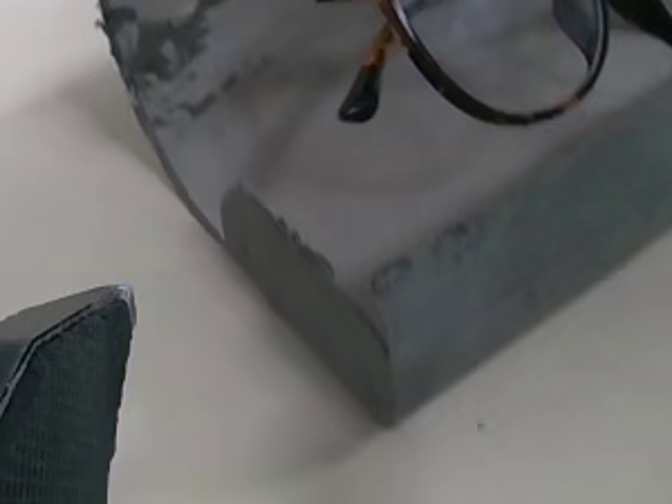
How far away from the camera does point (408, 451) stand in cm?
16.3

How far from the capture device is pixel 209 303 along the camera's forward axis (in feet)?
0.597

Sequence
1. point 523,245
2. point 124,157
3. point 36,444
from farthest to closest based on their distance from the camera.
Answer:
1. point 124,157
2. point 523,245
3. point 36,444

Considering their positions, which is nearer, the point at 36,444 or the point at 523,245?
the point at 36,444

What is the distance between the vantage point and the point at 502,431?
0.165m

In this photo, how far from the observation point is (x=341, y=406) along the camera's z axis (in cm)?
16.8

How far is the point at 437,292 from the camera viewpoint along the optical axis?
0.481 ft

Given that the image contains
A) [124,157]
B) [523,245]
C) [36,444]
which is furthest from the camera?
[124,157]

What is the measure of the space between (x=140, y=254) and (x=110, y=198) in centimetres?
1.7

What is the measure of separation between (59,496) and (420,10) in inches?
4.81

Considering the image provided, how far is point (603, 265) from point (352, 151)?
0.060m

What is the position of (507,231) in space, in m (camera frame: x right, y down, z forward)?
(0.029, -0.004, 0.153)

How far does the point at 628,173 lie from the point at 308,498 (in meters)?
0.085

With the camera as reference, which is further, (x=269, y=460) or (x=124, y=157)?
(x=124, y=157)

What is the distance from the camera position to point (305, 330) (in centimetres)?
17.2

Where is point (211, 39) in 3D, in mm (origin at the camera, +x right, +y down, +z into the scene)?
(-27, -47, 196)

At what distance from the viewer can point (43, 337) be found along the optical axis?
80mm

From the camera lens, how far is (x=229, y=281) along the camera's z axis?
0.606 feet

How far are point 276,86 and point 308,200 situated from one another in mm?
31

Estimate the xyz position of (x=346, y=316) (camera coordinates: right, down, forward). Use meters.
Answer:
(0.002, 0.011, 0.151)

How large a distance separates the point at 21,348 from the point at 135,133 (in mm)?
138

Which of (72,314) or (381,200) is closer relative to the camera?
(72,314)

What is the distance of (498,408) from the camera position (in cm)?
16.8
